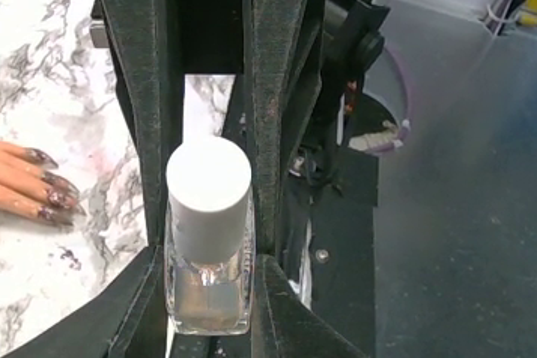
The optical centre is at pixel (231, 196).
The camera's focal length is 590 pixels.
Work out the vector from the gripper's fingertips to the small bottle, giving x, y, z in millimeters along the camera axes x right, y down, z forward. 2, -9, -34
